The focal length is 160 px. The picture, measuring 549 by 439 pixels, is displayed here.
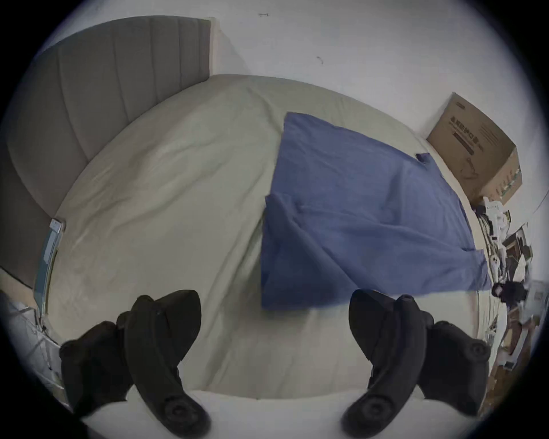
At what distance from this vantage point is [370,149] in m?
0.32

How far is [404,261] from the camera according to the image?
0.555 ft

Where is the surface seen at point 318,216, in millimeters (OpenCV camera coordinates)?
(50, -5, 182)

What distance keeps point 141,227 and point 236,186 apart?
12.2cm

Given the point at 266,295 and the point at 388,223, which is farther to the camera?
the point at 388,223

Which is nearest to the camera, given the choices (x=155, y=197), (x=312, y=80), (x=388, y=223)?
(x=155, y=197)

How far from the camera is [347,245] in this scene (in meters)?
0.17

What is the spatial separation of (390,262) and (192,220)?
0.777ft

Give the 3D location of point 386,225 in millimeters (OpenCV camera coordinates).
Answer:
(155, 7, 192)

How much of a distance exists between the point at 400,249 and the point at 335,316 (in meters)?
0.14

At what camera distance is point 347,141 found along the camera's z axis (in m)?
0.31

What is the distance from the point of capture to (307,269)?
0.14m

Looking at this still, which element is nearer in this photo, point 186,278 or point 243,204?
point 186,278

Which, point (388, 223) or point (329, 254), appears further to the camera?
point (388, 223)

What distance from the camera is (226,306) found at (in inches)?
4.67

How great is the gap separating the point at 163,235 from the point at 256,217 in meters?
0.10

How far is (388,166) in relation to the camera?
0.29m

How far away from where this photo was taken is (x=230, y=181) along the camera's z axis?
19.3cm

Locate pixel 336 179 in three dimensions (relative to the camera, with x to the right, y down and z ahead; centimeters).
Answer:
(9.4, -6.2, 23.0)

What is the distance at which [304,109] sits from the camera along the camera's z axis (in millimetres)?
383

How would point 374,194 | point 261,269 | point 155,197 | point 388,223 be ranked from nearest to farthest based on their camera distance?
point 261,269 < point 155,197 < point 388,223 < point 374,194

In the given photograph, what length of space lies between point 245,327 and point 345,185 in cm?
22.1

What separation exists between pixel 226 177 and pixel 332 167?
0.17 m
